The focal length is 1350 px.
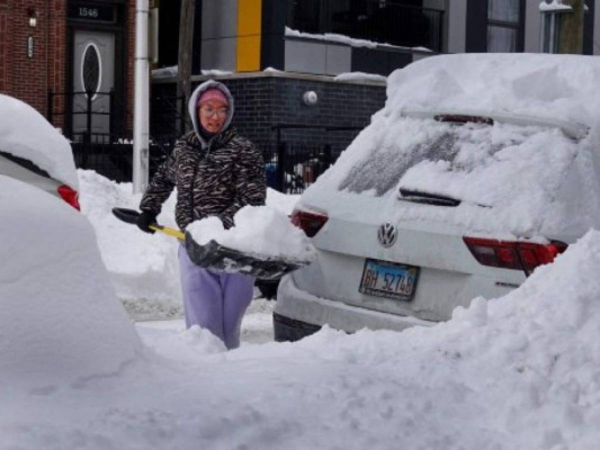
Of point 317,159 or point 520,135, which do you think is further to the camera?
point 317,159

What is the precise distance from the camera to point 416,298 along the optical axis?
6008 mm

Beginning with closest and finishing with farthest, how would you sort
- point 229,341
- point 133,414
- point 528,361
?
point 133,414 < point 528,361 < point 229,341

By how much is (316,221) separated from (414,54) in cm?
2246

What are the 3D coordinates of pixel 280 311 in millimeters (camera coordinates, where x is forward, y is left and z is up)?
(6727, 96, -431)

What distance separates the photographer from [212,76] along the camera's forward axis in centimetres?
2672

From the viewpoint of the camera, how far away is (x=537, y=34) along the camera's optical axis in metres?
31.7

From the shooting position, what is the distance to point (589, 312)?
4859mm

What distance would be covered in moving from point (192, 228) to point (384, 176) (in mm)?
935

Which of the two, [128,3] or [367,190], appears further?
[128,3]

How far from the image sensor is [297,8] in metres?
26.9

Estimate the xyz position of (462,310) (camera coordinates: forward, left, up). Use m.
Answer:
(4.95, -0.59, -0.31)

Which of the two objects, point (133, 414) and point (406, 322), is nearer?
point (133, 414)

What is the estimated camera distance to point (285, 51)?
2594cm

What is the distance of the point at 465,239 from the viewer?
19.2 ft

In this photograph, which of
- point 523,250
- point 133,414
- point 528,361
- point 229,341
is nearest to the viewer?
point 133,414

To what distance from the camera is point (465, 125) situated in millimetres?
6312

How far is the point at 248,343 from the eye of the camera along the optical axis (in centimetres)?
926

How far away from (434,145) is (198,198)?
146cm

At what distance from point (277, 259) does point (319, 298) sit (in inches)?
20.5

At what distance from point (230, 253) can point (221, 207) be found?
1.06 metres

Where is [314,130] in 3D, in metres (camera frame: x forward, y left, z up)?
(26.30, -0.29, 1.84)

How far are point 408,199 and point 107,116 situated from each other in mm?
19953
